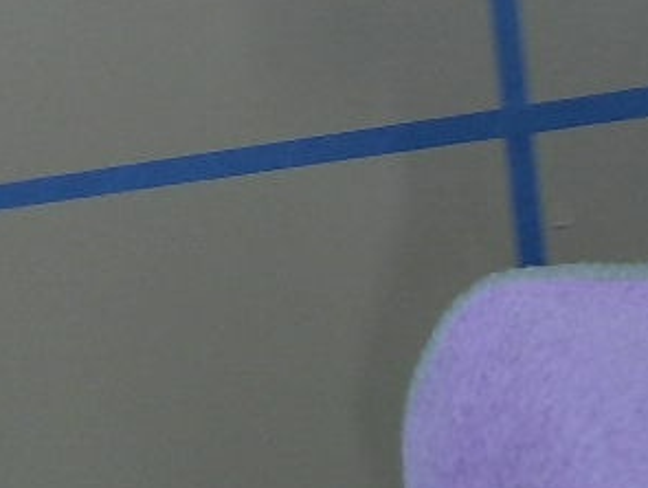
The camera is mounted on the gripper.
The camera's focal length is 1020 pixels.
### What's the distance to point 523,453 from the camera position? Answer in a sentence.
Point 523,453 has a depth from the camera of 19.3 centimetres.

### Say the depth of point 517,447. Answer in a sentence.
Point 517,447 lies at roughly 19.5 centimetres from the camera.

### Of point 475,337 and point 275,273, which lies nearer to the camera? Answer in a sentence.
Between point 475,337 and point 275,273, the one more in the foreground is point 475,337.

### Checking: how far is point 567,119 from my camera right now? Answer in a sentence.
The distance between the lens and point 567,119 is 34.5 centimetres.

### From where this photo was taken, how far away is point 286,460? Answer in a sentence.
In this image, the depth of point 286,460 is roughly 38.5 centimetres.

### From this vantage point, how far off is point 150,80? Answer in a sentence.
The distance between the lens and point 150,80 is 39.6 centimetres.

### Report the point-to-point distance between point 275,273 and point 286,460. Answer in a sentence.
Measured in 3D, the distance from point 275,273 to point 286,460 is 6.8 centimetres.

### So how far is point 517,447 from point 567,119? Answer in a sentence.
Going straight from point 517,447 to point 567,119 covers 17.7 centimetres.

